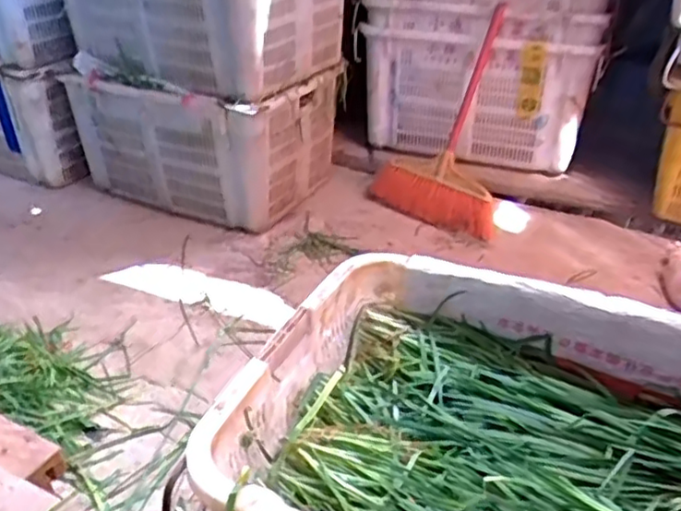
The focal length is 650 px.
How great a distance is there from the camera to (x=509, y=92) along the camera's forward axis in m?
1.765

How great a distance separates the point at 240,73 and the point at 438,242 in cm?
62.3

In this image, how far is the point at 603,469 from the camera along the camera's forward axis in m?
0.741

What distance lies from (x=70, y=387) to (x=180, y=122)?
648 millimetres

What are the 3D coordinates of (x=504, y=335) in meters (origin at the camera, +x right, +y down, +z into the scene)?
(0.227, 0.110, 0.907)

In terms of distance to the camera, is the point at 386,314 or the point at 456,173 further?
the point at 456,173

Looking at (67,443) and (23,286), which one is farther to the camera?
(23,286)

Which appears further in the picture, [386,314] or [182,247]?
[182,247]

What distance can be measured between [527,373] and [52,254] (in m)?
1.204

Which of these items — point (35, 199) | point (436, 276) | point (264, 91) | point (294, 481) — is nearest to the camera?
point (294, 481)

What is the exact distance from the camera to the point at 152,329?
130.4 cm

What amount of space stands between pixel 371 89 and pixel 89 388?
3.611 ft

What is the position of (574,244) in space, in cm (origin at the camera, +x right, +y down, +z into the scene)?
(58.0, -2.6, 162.3)

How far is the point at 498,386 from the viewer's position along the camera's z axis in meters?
0.834

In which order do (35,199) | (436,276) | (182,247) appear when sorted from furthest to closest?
(35,199) > (182,247) > (436,276)

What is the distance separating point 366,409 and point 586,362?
302 millimetres

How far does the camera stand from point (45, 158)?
175.7 cm

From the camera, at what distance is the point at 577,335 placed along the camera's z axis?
2.805 ft

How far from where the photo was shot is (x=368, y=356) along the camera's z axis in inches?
35.07

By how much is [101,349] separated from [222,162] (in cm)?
51.0

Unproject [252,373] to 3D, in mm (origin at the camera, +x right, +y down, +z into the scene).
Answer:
(-97, 130, 723)

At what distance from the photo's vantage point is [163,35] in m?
1.445

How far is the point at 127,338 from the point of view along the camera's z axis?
4.210 feet
